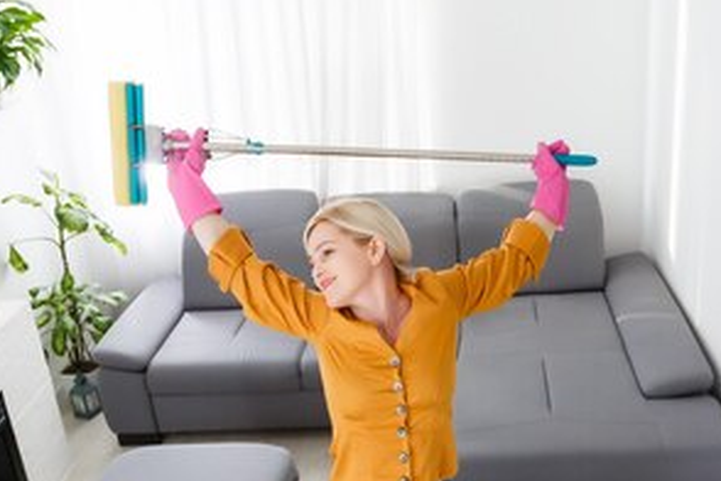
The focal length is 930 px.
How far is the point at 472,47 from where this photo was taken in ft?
14.1

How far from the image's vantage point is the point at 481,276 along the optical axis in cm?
205

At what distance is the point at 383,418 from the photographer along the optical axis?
1.93 metres

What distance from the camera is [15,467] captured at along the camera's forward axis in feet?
11.1

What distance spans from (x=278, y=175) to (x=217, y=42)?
675 millimetres

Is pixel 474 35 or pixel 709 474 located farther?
pixel 474 35

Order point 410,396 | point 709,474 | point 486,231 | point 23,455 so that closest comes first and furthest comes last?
point 410,396, point 709,474, point 23,455, point 486,231

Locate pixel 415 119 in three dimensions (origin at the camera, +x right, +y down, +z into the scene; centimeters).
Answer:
(26, -56, 438)

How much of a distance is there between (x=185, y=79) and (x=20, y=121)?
780 millimetres

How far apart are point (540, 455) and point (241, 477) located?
0.93m

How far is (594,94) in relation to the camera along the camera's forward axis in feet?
14.2

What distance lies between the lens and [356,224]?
1.88 m

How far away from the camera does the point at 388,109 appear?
14.4ft

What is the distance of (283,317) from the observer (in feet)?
6.56

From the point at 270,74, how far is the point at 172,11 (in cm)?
52

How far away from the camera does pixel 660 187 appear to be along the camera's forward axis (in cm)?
405

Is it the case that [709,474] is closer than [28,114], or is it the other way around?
[709,474]

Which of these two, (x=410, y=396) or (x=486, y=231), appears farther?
(x=486, y=231)

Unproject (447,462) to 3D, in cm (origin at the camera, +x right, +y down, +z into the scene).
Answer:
(20, 50, 204)

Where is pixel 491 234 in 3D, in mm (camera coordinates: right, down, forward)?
(576, -22, 4087)

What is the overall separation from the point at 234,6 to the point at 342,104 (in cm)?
65

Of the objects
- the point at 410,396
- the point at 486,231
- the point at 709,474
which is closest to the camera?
the point at 410,396

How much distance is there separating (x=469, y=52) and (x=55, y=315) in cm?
219
